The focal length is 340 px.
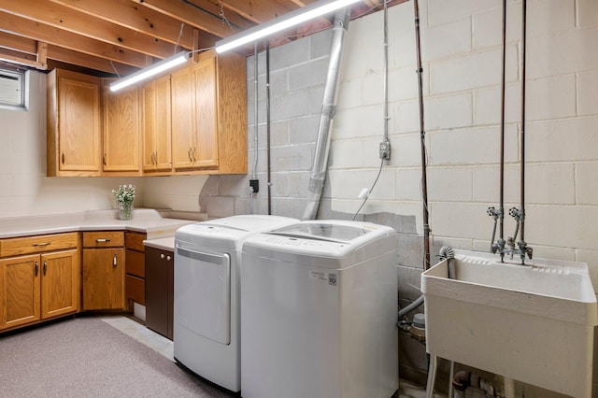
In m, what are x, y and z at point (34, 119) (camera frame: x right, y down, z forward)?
(-2.82, -0.85, 3.61)

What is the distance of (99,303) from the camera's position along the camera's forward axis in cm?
335

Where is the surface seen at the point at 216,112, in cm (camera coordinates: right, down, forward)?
(-73, -76, 300)

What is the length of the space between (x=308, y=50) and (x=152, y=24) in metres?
1.34

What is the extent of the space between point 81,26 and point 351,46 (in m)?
2.26

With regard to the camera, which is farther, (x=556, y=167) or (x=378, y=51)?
(x=378, y=51)

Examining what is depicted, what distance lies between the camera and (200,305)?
2.24 meters

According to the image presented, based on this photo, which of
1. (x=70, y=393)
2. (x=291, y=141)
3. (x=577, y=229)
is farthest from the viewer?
(x=291, y=141)

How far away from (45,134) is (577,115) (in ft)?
15.1

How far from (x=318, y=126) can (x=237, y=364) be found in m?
1.78

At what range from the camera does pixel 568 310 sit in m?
1.20

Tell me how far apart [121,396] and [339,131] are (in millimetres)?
2293

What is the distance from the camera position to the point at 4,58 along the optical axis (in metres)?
3.14

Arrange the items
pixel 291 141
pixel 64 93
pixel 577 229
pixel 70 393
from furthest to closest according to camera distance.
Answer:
pixel 64 93 > pixel 291 141 > pixel 70 393 > pixel 577 229

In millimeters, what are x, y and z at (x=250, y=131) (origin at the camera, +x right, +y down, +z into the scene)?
(-451, -635, 3184)

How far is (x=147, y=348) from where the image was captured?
108 inches

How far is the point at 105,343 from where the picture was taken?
2830 millimetres

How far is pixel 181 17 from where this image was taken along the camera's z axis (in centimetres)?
259

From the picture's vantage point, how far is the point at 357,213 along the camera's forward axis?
8.15 feet

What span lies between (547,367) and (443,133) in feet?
4.35

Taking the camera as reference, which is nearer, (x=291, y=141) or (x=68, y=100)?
(x=291, y=141)

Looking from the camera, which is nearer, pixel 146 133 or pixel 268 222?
pixel 268 222

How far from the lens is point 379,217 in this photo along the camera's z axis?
2.38 meters
